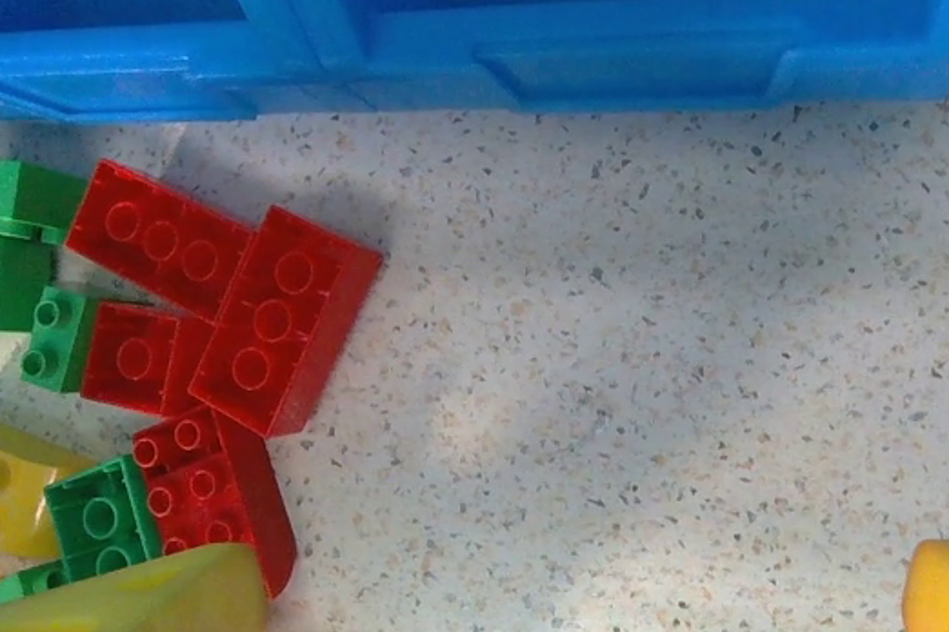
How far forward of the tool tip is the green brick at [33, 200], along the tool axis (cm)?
15.3 centimetres.

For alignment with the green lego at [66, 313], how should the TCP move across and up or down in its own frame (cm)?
Left 15.8 centimetres and down 2.3 centimetres.

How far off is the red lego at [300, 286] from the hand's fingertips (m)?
0.152 metres.

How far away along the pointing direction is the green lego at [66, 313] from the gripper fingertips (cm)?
12.6 centimetres.

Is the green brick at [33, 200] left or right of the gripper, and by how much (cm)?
Left 17.7 centimetres.

